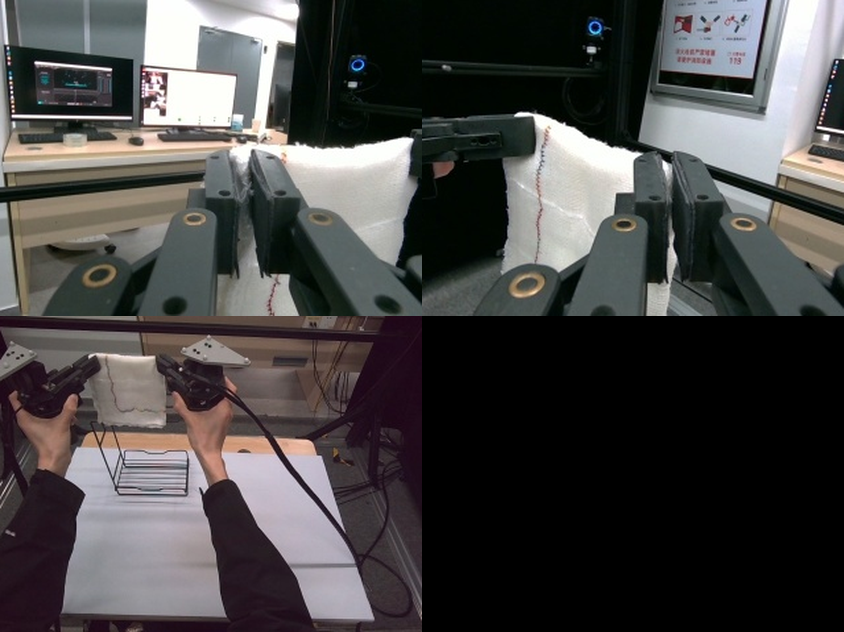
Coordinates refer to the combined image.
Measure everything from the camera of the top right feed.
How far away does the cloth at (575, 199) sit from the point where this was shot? 0.18 m
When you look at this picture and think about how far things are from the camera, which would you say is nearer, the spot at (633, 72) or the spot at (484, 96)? The spot at (484, 96)
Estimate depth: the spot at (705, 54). 1.34 m
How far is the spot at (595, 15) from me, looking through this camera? 1.36 m
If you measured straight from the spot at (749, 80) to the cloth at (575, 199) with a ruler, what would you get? 1.23 m
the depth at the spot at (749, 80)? 1.23 m
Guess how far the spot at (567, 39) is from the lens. 1.30 m
